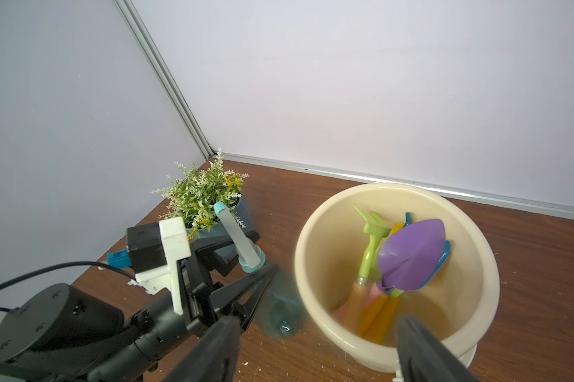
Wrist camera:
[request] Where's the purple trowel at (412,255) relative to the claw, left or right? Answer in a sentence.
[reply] To line up with the purple trowel at (412,255), the gripper must shift right.
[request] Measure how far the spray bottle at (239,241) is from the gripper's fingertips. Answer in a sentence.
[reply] Measured from the fingertips, the spray bottle at (239,241) is 20.1 cm away.
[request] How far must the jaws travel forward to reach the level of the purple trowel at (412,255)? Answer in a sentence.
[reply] In the pointing direction, the distance still to close between the jaws and the purple trowel at (412,255) is 18.1 cm.
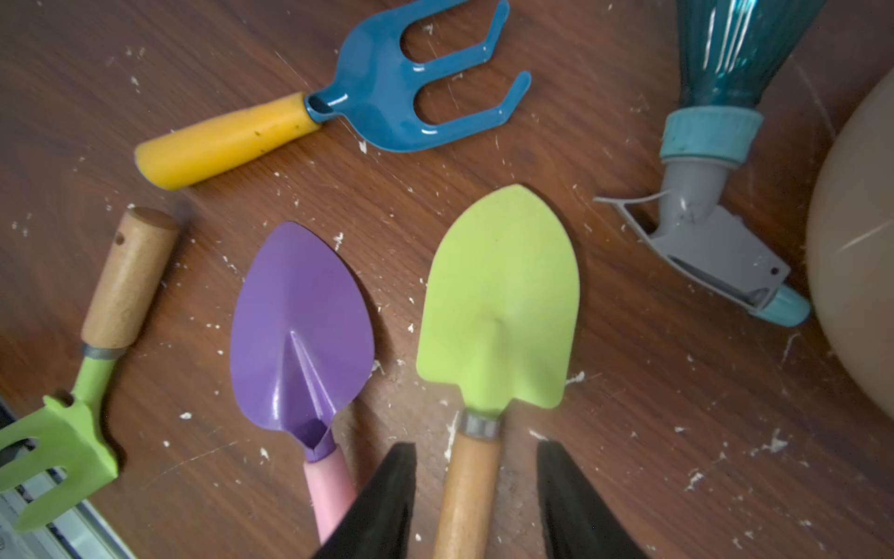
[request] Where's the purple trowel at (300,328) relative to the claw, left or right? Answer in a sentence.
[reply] To line up with the purple trowel at (300,328), the gripper must shift left.
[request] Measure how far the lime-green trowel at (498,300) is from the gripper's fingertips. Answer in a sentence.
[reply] Measured from the fingertips, the lime-green trowel at (498,300) is 8.2 cm away.
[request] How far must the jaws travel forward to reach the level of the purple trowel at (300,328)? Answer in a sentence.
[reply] In the pointing direction, the distance still to close between the jaws and the purple trowel at (300,328) is 8.1 cm.
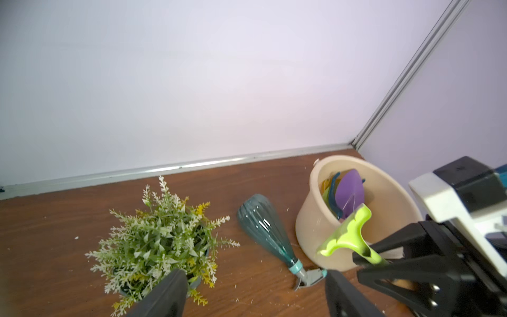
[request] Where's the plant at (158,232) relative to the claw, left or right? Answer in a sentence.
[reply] To line up with the plant at (158,232), the gripper must shift left.
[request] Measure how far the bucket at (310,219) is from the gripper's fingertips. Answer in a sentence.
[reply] Measured from the fingertips, the bucket at (310,219) is 29.7 cm away.
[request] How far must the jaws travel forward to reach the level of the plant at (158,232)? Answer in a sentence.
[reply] In the pointing direction, the distance still to close between the jaws and the plant at (158,232) is 10.3 cm.
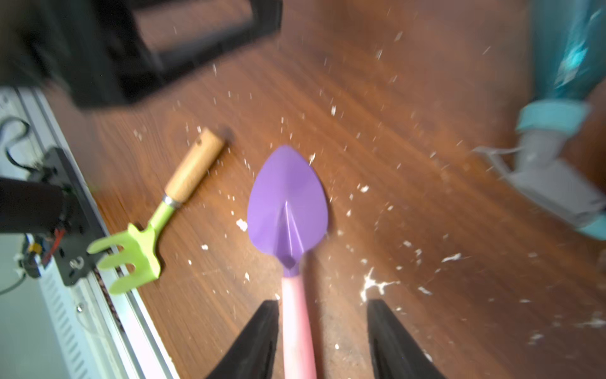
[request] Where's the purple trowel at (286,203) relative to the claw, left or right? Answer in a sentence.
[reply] To line up with the purple trowel at (286,203), the gripper must shift left.
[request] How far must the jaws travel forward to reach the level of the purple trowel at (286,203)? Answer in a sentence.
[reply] In the pointing direction, the distance still to close between the jaws and the purple trowel at (286,203) is 12.1 cm.
